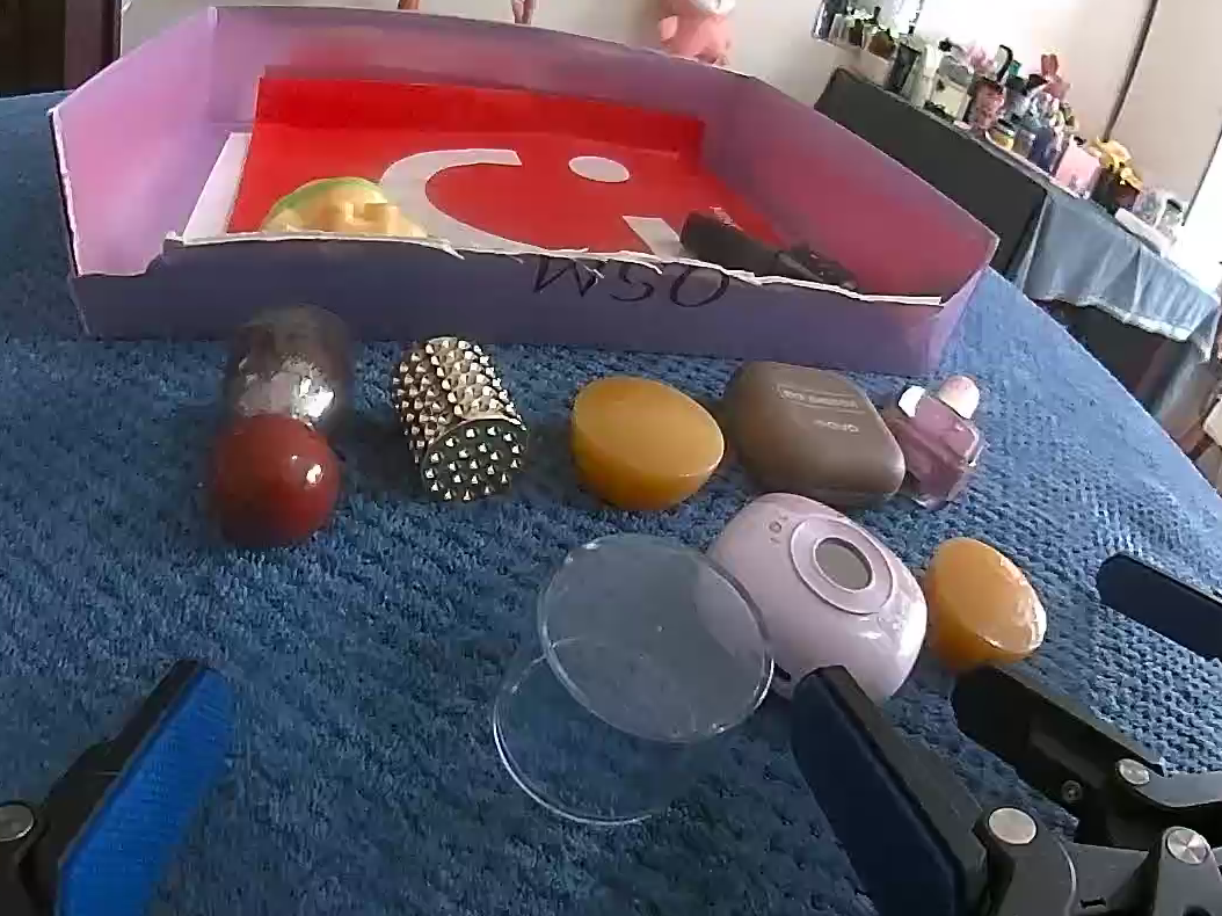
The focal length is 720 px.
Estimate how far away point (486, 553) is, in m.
0.150
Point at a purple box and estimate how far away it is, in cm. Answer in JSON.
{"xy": [514, 312], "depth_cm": 19.6}
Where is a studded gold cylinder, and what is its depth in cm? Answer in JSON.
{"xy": [462, 419], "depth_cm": 14.9}
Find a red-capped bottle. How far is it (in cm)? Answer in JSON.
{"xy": [278, 440], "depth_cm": 13.3}
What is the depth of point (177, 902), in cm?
8.6
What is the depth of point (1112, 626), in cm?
16.7
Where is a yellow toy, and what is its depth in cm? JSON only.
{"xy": [340, 210], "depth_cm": 17.1}
